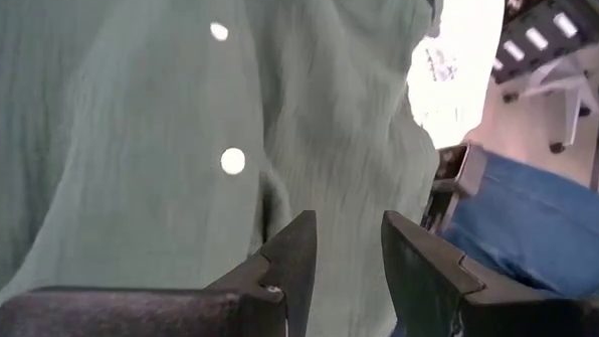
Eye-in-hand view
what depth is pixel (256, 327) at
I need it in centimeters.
around 4.3 centimeters
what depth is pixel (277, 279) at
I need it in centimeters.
around 6.2 centimeters
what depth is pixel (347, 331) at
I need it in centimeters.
around 26.8 centimeters
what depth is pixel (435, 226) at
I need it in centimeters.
around 28.4 centimeters
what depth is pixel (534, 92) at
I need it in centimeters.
around 168.9 centimeters
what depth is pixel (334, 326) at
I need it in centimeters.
around 26.5 centimeters
